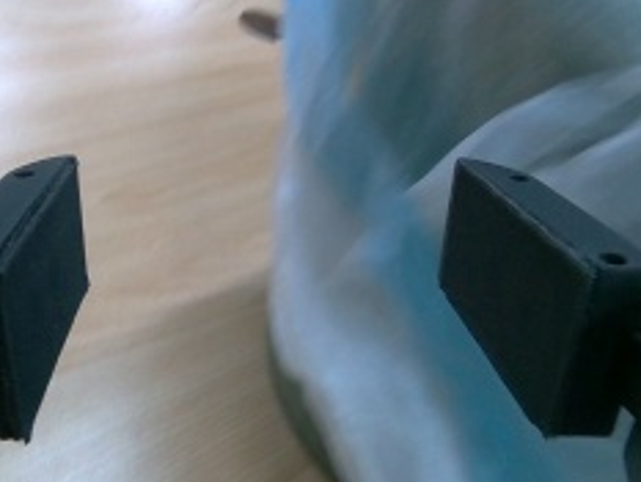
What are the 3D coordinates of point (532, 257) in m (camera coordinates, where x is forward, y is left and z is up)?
(0.090, -0.029, -0.002)

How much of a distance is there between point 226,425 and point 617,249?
0.19 meters

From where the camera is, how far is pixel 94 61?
367 mm

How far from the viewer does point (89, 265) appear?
262 mm

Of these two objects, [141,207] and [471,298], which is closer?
[471,298]

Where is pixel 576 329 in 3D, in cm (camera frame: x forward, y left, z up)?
(8.2, -3.2, -1.1)

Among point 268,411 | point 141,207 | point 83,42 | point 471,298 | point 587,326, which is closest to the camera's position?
point 587,326

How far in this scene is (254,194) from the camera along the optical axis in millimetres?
338

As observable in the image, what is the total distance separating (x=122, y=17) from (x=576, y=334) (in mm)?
417

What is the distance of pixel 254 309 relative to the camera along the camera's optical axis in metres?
0.28

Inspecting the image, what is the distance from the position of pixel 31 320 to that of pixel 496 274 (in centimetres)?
7.1

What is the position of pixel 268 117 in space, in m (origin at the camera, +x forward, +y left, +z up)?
(0.397, 0.036, 0.083)

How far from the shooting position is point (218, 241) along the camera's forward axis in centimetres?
30.3

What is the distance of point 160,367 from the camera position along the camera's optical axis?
243mm

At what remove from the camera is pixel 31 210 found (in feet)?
0.27

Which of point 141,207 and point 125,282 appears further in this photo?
point 141,207

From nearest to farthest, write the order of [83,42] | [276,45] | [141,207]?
1. [141,207]
2. [83,42]
3. [276,45]

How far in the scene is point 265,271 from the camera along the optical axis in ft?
0.99

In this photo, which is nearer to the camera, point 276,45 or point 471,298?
point 471,298

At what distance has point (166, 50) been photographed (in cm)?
40.6

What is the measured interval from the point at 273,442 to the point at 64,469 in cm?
8.1

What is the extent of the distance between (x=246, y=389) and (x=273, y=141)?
179 millimetres

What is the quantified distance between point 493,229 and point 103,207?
23.2 cm
